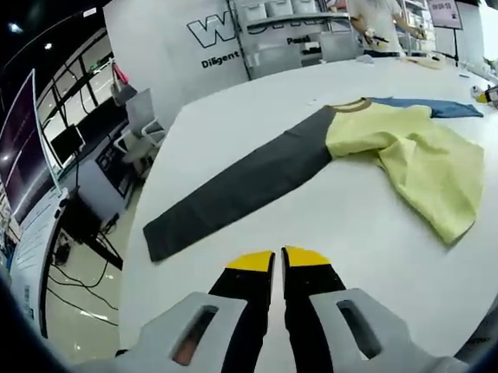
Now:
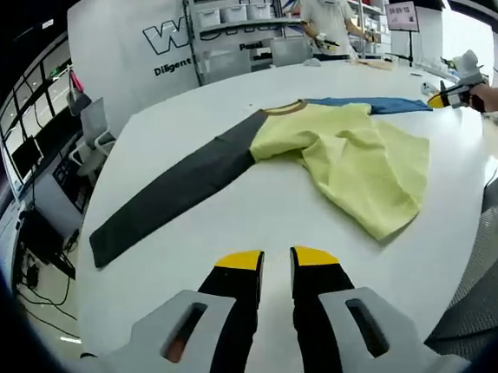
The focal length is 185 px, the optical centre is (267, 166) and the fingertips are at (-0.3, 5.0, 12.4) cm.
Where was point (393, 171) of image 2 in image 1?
[456, 177]
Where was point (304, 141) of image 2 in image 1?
[382, 142]
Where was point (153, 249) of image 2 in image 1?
[220, 244]
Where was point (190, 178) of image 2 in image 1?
[264, 171]
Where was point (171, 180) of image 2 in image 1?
[243, 173]
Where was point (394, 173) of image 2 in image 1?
[457, 179]
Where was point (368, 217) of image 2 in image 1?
[440, 221]
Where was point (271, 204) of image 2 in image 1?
[352, 203]
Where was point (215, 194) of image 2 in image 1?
[294, 190]
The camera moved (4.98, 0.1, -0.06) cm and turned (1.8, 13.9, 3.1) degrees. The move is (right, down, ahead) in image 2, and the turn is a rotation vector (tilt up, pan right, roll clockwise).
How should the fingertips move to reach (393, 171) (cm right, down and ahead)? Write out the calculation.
Match in image 1: (456, 177)
Lens distortion: too large to triangulate
Depth by eye ≈ 20.7 cm
Right of the camera ≈ 17.0 cm
Down from the camera ≈ 0.7 cm
Offset = (right, down, depth) − fingertips = (17.0, 0.7, 20.7) − (-0.3, 5.0, 12.4) = (17.3, -4.3, 8.3) cm
Between the fingers? no
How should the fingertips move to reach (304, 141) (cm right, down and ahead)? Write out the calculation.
Match in image 1: (382, 142)
Lens distortion: too large to triangulate
Depth by eye ≈ 25.3 cm
Right of the camera ≈ 5.3 cm
Down from the camera ≈ -3.4 cm
Offset = (right, down, depth) − fingertips = (5.3, -3.4, 25.3) − (-0.3, 5.0, 12.4) = (5.6, -8.4, 12.9) cm
Between the fingers? no
